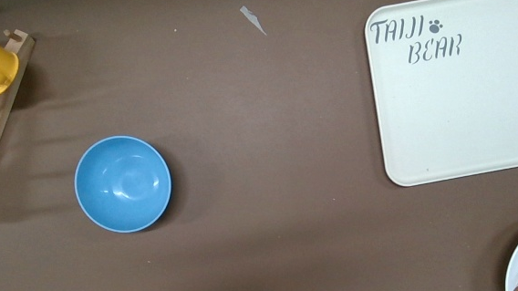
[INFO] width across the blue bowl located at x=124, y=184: 5.2 in
